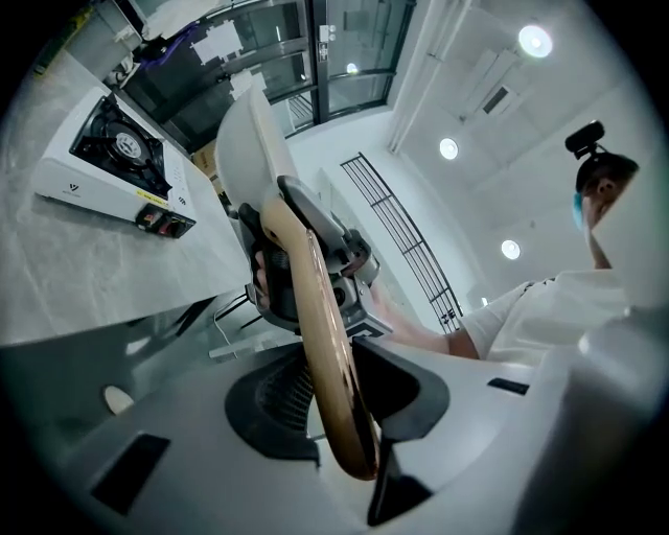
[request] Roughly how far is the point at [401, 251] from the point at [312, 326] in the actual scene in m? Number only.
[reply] 4.12
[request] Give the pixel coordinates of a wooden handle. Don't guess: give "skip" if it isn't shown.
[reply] [324, 344]
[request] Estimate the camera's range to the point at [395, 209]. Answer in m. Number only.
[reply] 3.82
